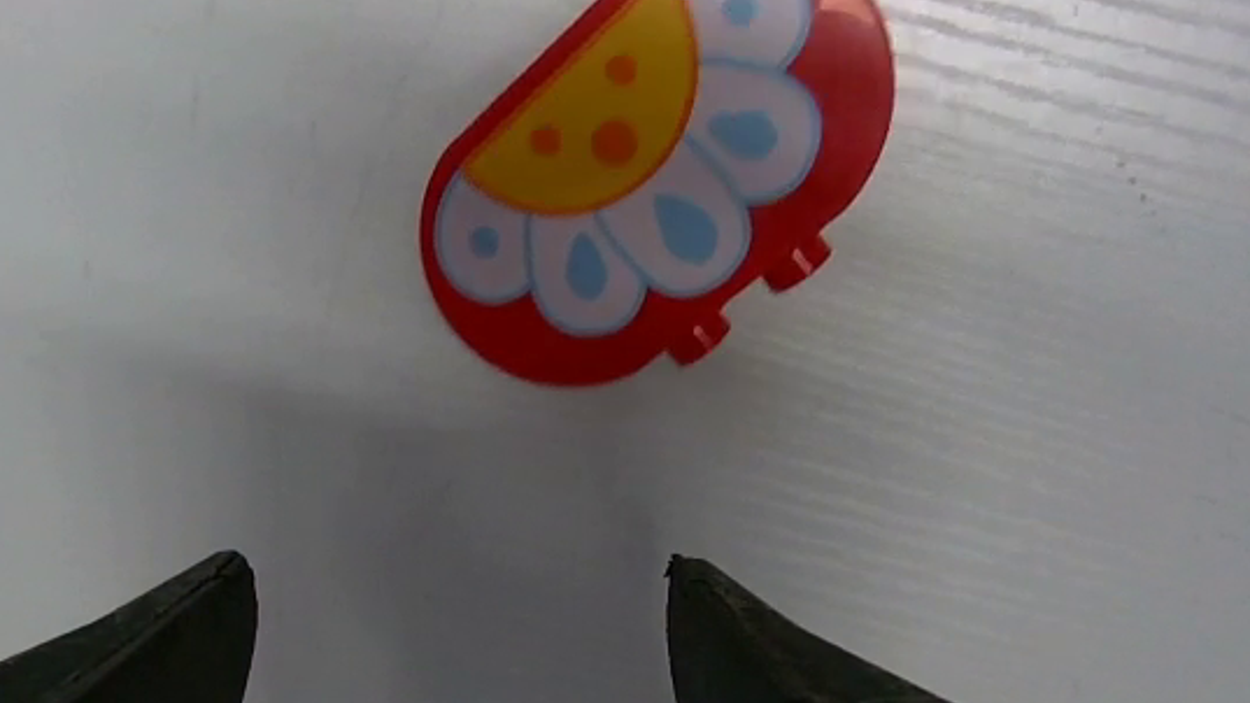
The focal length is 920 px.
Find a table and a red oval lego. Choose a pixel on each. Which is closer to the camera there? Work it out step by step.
Table: at (66, 257), depth ≈ 16.7 cm
Red oval lego: at (662, 154), depth ≈ 11.1 cm
Depths: 11.1 < 16.7
Closer: red oval lego
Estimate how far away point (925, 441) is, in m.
0.150
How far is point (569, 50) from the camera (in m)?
0.109
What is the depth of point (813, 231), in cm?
11.1
